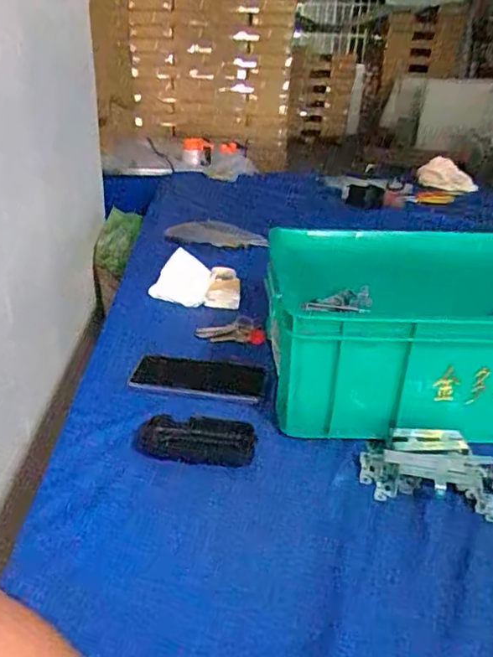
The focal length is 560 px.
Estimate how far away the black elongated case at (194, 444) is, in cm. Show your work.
Opposite edges: (134, 435), (256, 444)
Real size ≈ 12.6 cm
Apparent size = sqrt((256 - 134)^2 + (444 - 435)^2) = 122 px
Depth = focal length * real size / apparent size = 560 * 12.6 / 122 = 57.8 cm
